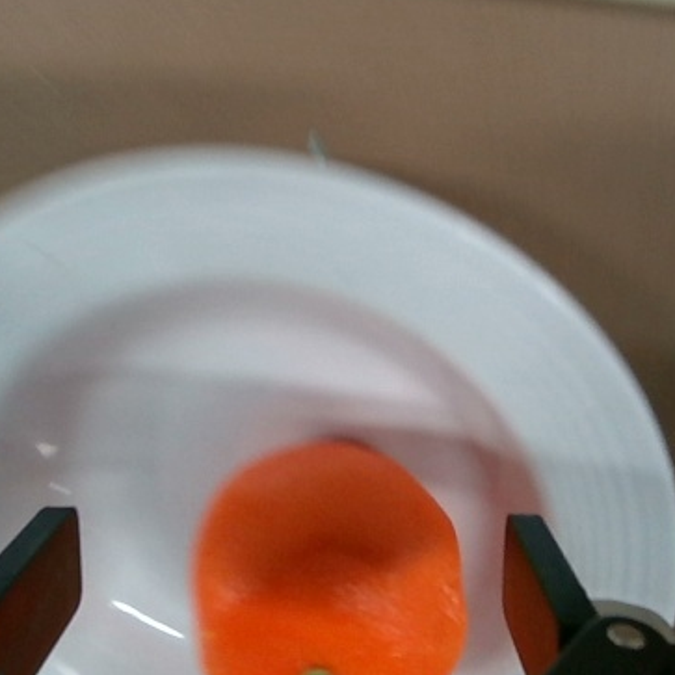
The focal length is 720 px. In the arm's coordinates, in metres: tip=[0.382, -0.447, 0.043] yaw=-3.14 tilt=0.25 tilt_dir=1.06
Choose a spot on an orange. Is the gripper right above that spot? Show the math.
Orange: pixel (326, 571)
Where the gripper would land: (298, 535)
Error right in the image ≈ 0.007 m
Error up in the image ≈ -0.008 m
Image right, in the arm's axes = (cos(yaw), sin(yaw)) = (cos(-3.14), sin(-3.14)) = (-1.000, -0.002)
Image up, in the arm's axes = (-sin(yaw), cos(yaw)) = (0.002, -1.000)
Move = error right × image right + error up × image up = 0.007 × (-1.000, -0.002) + (-0.008) × (0.002, -1.000) = (-0.007, 0.008) m
New position = tip + move = (0.382, -0.447) + (-0.007, 0.008) = (0.375, -0.439) m
Length of the move = √((-0.007)² + 0.008²) = 0.011 m
Lined up (within 0.02 m)? 0.011 < 0.02, so yes
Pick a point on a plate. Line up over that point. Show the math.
Plate: pixel (149, 320)
Where the gripper would land: (298, 535)
Error right in the image ≈ -0.043 m
Error up in the image ≈ 0.042 m
Image right, in the arm's axes = (cos(yaw), sin(yaw)) = (cos(-3.14), sin(-3.14)) = (-1.000, -0.002)
Image up, in the arm's axes = (-sin(yaw), cos(yaw)) = (0.002, -1.000)
Move = error right × image right + error up × image up = -0.043 × (-1.000, -0.002) + 0.042 × (0.002, -1.000) = (0.043, -0.042) m
New position = tip + move = (0.382, -0.447) + (0.043, -0.042) = (0.425, -0.489) m
Length of the move = √(0.043² + (-0.042)²) = 0.060 m
Lined up to begin with (within 0.02 m)? 0.060 ≥ 0.02, so no
